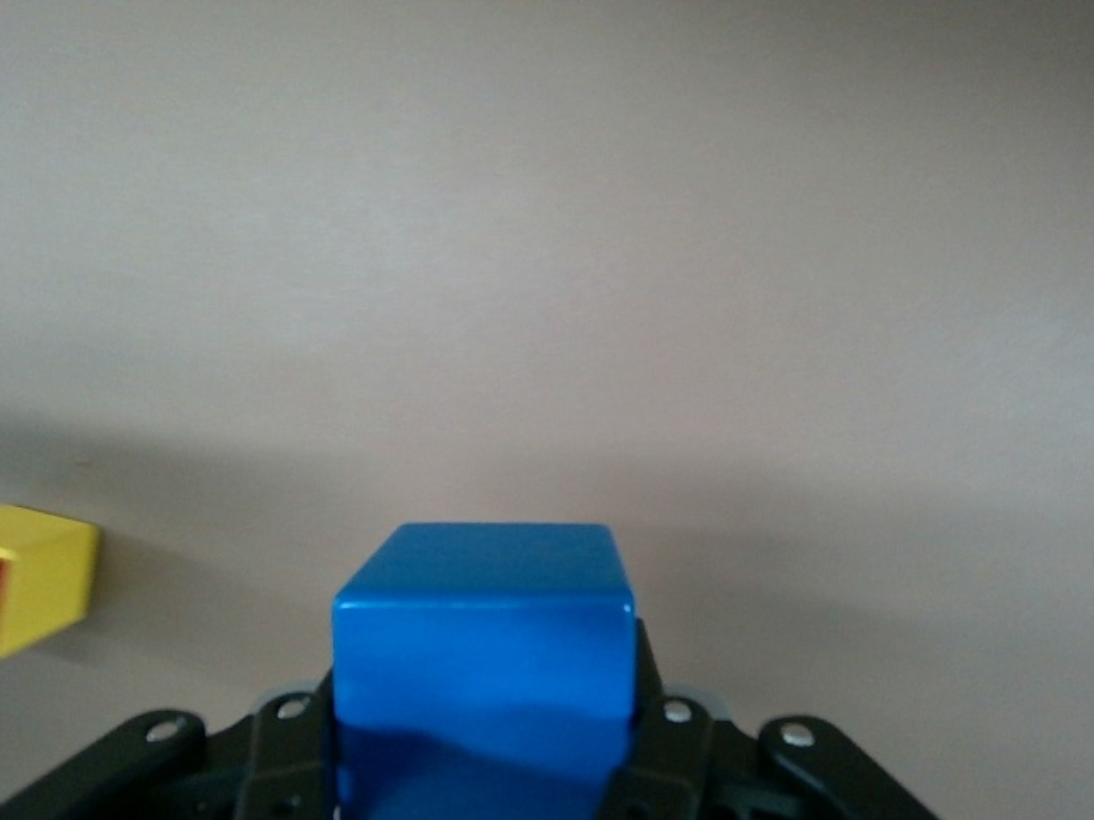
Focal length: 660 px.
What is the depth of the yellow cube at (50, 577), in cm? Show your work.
True size ≈ 5.6 cm
Opposite edges: (50, 515), (50, 634)
Apparent size = 634 − 515 = 119 px
Depth = focal length × true size ÷ apparent size = 660 × 5.6 ÷ 119 = 31.1 cm
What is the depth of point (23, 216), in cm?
31.7
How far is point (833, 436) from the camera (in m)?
0.298
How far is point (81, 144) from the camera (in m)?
0.313
